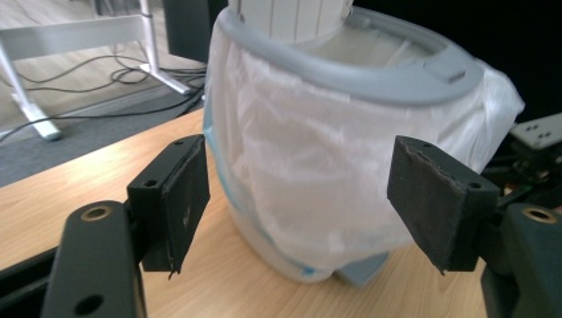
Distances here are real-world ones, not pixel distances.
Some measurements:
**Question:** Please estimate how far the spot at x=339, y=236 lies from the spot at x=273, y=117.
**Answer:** 102 mm

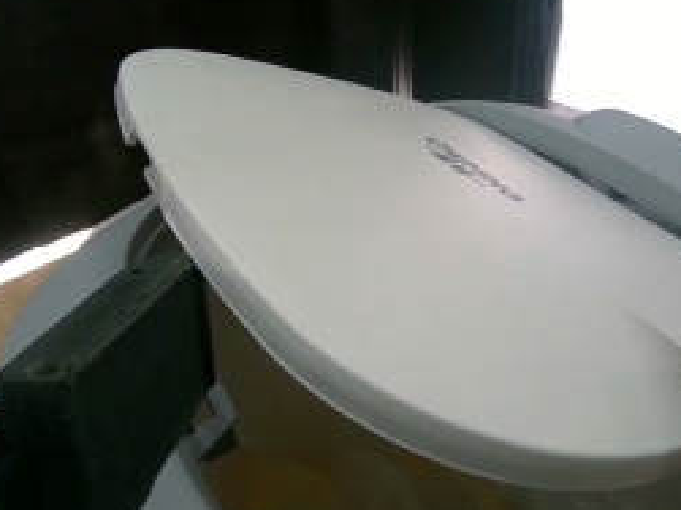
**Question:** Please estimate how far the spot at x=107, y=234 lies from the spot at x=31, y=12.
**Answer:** 1175 mm

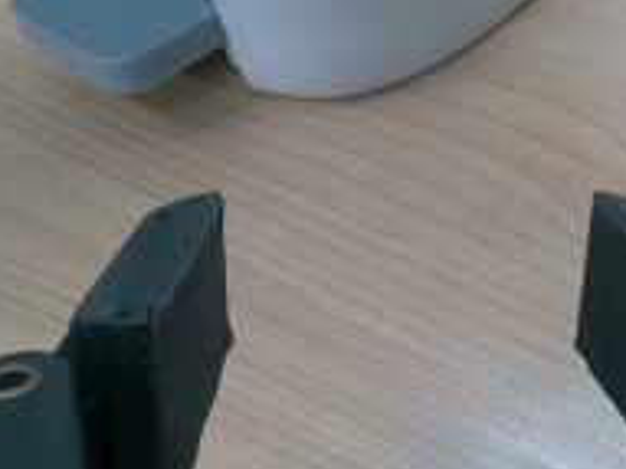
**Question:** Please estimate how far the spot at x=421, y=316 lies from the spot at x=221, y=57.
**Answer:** 118 mm

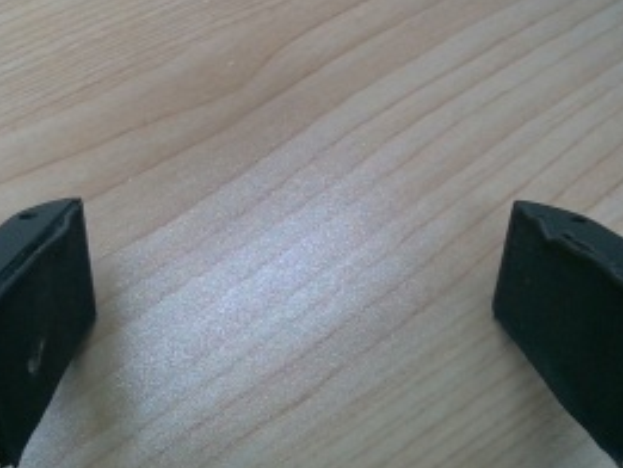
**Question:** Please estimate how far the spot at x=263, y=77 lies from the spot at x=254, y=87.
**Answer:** 4 mm

